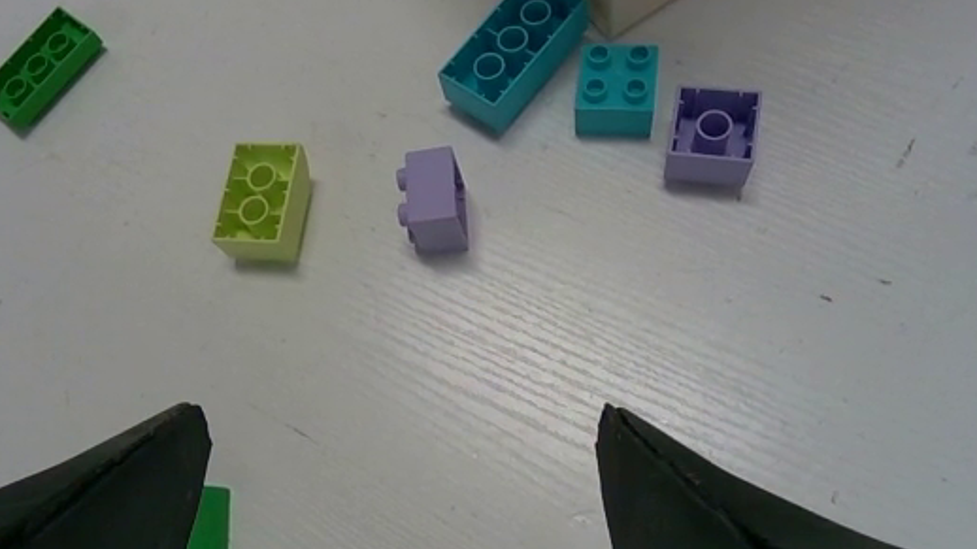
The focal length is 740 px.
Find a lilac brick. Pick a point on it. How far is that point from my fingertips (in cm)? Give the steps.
Where the fingertips would meet: at (401, 424), depth ≈ 14.9 cm
Lilac brick: at (434, 208), depth ≈ 28.6 cm
Ahead = object depth − fingertip depth = 28.6 − 14.9 = 13.7 cm
Right of the fingertips ≈ 0.7 cm
Down from the fingertips ≈ -6.8 cm
Straight-line distance = √(ahead² + right² + down²) = √(13.7² + 0.7² + (-6.8)²) = 15.3 cm
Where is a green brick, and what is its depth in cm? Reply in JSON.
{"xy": [44, 66], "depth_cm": 37.6}
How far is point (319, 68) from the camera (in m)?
0.356
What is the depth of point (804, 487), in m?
0.259
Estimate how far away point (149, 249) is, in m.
0.344
